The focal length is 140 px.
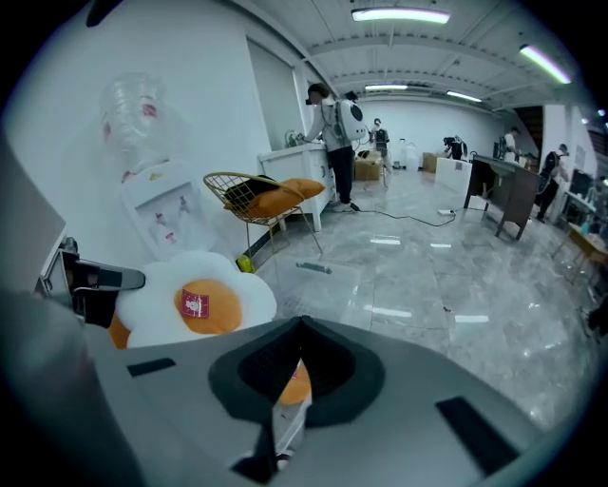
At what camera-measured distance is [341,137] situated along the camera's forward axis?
1.220m

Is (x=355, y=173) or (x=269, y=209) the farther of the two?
(x=355, y=173)

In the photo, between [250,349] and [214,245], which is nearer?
[250,349]

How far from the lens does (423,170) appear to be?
3674 mm

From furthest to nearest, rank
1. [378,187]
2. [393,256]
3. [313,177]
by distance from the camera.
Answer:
[378,187], [313,177], [393,256]

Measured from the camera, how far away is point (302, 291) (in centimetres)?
72.2

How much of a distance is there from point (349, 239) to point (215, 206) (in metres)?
1.072

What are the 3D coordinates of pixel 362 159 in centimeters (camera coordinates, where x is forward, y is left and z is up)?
(287.9, -132.7, 202.0)

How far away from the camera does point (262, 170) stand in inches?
48.36

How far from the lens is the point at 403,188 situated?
7.242 feet

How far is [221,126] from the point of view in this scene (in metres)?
0.764

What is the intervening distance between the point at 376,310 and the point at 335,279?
0.296 m

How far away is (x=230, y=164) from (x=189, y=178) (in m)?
0.579

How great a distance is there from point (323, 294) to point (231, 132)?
129.1 cm

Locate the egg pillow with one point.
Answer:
[196, 304]

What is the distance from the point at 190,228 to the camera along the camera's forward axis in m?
0.521

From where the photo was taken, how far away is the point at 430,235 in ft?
3.369

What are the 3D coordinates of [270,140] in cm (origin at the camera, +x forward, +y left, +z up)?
(139.0, 39.4, 121.4)
